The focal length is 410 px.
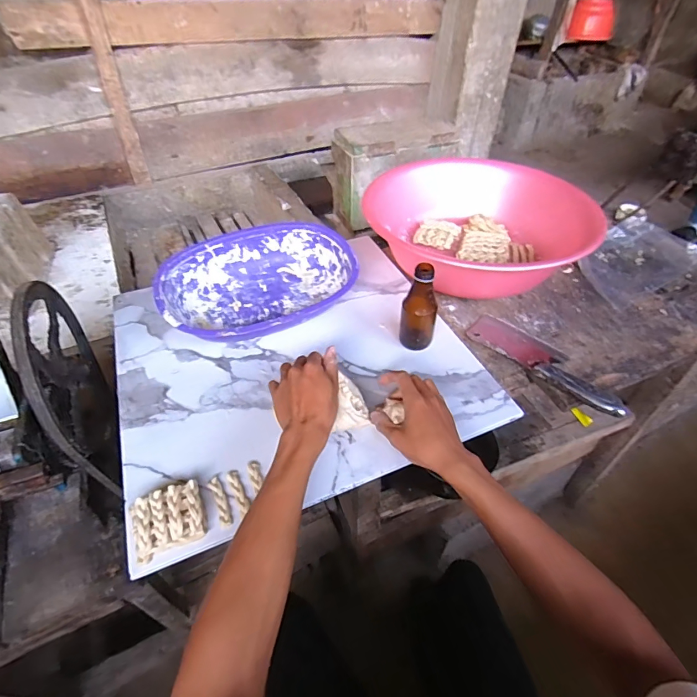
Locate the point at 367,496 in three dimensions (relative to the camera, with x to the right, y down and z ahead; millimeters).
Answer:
(34, 257, 704)

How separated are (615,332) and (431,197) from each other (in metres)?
0.466

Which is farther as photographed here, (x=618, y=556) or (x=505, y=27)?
(x=505, y=27)

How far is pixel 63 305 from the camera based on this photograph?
650 millimetres

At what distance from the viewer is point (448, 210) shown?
916 millimetres

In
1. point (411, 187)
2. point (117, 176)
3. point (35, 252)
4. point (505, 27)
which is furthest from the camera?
point (505, 27)

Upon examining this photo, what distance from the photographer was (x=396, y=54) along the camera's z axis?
1.803m

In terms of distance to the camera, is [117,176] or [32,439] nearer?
[32,439]

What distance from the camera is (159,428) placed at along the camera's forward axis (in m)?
0.536

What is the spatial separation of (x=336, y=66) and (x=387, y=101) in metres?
0.306

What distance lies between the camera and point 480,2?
160.5 cm

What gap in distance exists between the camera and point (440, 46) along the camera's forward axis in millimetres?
1860

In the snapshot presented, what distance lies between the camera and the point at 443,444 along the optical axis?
1.457 feet

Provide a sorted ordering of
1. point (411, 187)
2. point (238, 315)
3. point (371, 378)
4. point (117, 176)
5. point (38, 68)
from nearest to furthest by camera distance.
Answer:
point (371, 378)
point (238, 315)
point (411, 187)
point (38, 68)
point (117, 176)

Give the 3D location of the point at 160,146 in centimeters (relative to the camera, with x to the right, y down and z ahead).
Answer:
(-69.0, -74.1, 154.8)

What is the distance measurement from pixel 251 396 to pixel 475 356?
0.342 m

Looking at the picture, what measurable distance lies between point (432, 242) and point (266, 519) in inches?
25.60

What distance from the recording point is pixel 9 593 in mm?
601

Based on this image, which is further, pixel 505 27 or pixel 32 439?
pixel 505 27

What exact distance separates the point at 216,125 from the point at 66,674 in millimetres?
1714

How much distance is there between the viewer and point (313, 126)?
1.803 metres

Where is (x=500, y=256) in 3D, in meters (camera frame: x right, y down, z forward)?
(0.303, -0.182, 0.810)

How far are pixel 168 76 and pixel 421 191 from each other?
112.6cm
